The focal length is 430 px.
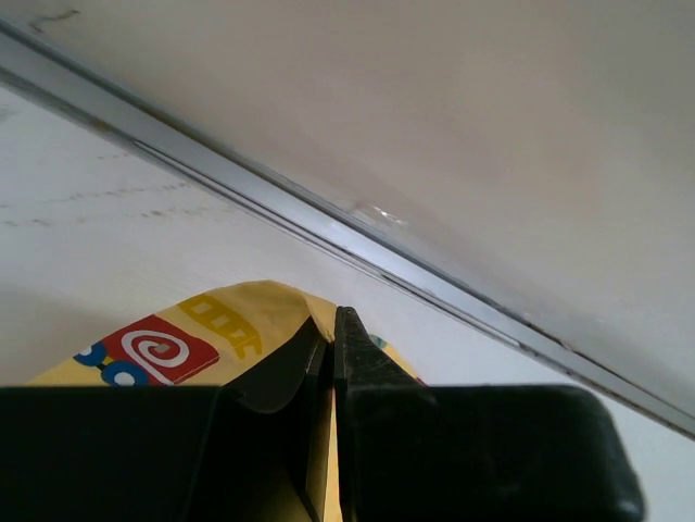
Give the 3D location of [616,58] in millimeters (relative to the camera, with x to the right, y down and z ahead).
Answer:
(106, -83, 168)

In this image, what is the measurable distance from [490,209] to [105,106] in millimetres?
270

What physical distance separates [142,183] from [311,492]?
270 mm

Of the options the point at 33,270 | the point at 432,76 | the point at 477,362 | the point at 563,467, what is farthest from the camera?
the point at 477,362

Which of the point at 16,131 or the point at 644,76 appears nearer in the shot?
the point at 644,76

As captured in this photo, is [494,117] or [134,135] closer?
[494,117]

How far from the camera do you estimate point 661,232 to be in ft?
0.851

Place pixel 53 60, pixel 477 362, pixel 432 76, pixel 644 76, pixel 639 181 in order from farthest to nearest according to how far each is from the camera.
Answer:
1. pixel 477 362
2. pixel 53 60
3. pixel 639 181
4. pixel 432 76
5. pixel 644 76

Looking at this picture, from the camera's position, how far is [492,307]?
0.442 m

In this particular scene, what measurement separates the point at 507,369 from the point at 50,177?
422 mm

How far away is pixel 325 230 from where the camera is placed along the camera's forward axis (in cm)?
35.4

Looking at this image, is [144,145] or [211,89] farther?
[144,145]

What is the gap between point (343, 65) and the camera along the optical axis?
0.214 metres

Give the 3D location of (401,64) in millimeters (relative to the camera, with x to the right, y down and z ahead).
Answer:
(24, -97, 203)

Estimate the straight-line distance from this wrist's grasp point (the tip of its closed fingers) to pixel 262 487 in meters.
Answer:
0.102

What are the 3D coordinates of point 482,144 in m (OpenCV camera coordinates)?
(0.074, -0.069, 0.236)

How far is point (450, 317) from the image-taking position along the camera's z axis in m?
0.409

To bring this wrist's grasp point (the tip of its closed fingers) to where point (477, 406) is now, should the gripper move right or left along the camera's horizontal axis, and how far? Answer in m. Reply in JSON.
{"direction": "right", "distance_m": 0.016}

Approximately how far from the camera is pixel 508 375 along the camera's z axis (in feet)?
1.432

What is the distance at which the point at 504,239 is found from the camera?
0.325 m

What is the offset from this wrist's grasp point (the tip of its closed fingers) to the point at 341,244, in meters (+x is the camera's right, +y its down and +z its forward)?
(-0.002, -0.036, 0.210)

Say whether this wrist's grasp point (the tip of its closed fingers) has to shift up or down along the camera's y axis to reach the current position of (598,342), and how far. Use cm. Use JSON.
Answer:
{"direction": "down", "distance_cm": 6.5}

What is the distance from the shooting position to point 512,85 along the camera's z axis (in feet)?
0.638

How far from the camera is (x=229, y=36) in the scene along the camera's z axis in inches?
8.59

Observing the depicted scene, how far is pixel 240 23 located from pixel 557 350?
1.514 ft

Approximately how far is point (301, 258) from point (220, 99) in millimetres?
129

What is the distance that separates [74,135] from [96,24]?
69mm
